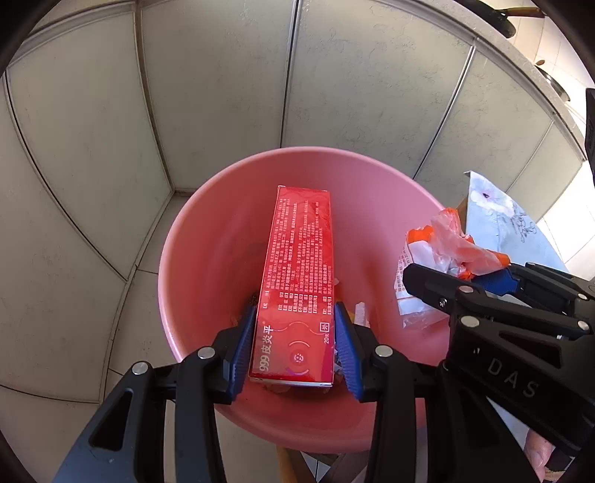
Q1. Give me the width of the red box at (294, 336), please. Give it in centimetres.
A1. about 3.8 centimetres

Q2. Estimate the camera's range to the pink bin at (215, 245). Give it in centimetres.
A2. about 17.6 centimetres

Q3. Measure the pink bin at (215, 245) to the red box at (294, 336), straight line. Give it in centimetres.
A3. about 10.5 centimetres

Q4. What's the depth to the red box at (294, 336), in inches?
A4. about 4.2 inches

